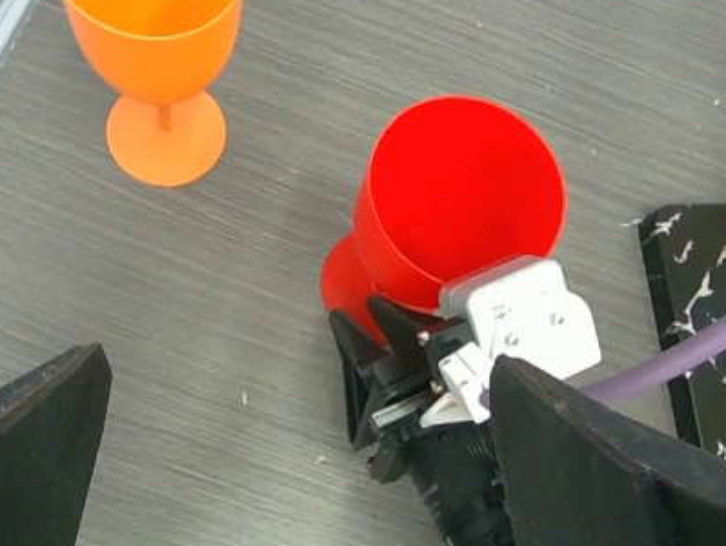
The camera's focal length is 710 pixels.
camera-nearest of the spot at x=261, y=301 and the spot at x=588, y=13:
spot at x=261, y=301
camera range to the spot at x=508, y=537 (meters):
0.295
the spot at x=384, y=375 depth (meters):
0.304
